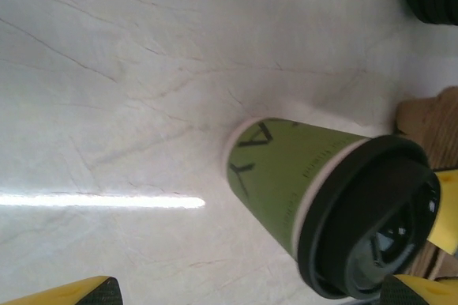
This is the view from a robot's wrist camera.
Query: Find the gripper displacement, left-right and up-down in the camera view, that aligns it with the black lid at (x=373, y=212).
Result: Adjust 4.9 cm to the right and 0.4 cm up.
Query: At what distance from the camera does the black lid at (x=373, y=212) appear?
Result: 12.4 cm.
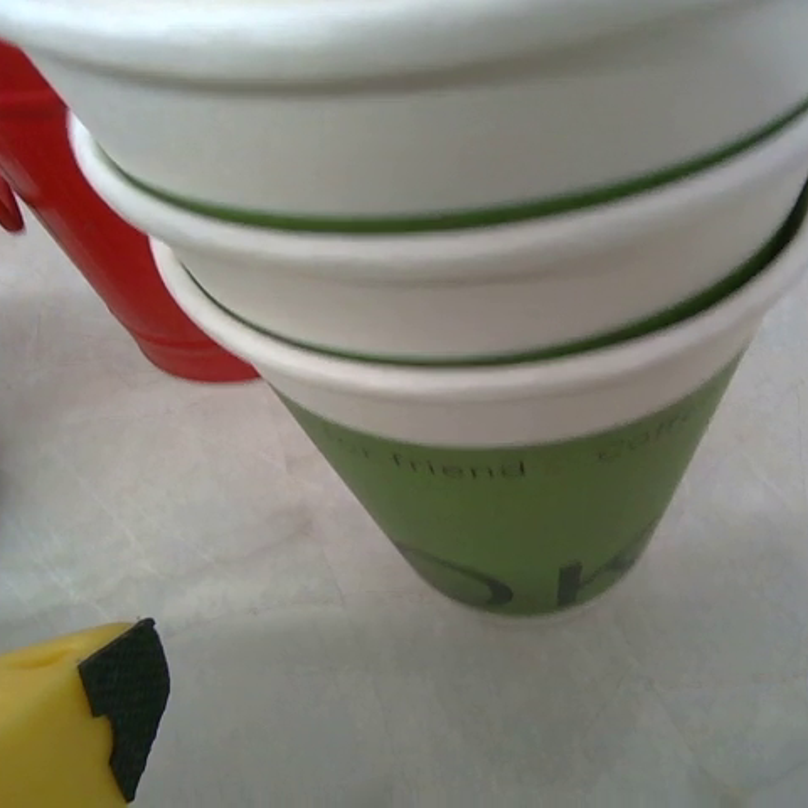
Query: Find the gripper displacement, left-right and up-down in the camera view, that aligns it with the top paper cup at (x=354, y=116).
Result: Adjust 1.0 cm to the left and 7.0 cm up.
Query: At what distance from the camera does the top paper cup at (x=354, y=116) appear?
Result: 4.5 cm.
